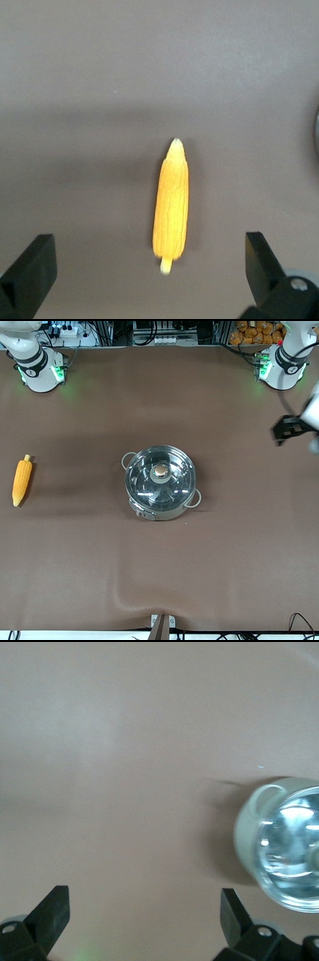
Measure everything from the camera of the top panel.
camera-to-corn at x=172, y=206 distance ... 465 mm.
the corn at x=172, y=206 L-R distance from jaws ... Right by 14 mm.
